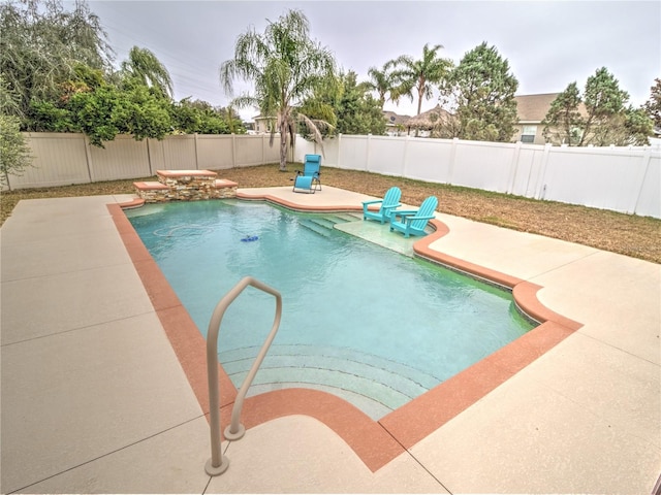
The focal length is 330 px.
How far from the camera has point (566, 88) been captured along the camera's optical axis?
17359 millimetres

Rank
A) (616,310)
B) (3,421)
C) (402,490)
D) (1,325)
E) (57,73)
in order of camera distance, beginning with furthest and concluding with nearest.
(57,73), (616,310), (1,325), (3,421), (402,490)

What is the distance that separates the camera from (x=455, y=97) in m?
18.5

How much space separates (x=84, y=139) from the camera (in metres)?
11.3

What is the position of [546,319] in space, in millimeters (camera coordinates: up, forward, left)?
(-786, 3604, -2368)

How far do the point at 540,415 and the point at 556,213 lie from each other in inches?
327

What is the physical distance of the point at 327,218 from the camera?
8.53 meters

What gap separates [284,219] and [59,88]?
9374 mm

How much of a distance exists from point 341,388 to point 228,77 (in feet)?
48.5

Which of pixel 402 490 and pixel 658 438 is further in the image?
pixel 658 438

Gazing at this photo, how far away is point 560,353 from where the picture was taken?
296 centimetres

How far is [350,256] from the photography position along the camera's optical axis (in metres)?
6.05

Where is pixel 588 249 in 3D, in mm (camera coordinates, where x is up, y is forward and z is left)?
(-29, 6109, -4782)

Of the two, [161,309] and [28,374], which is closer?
[28,374]

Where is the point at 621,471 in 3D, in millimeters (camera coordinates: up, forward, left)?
(-1253, 1837, -1622)

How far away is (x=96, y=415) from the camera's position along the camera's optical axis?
2.04 m

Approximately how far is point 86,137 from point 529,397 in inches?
558

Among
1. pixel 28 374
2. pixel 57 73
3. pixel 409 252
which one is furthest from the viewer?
pixel 57 73

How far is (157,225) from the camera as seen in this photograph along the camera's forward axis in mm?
7520

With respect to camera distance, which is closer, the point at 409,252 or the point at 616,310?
the point at 616,310

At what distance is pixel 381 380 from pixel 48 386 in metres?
2.53

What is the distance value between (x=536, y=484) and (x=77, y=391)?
9.37 feet

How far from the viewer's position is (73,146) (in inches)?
440
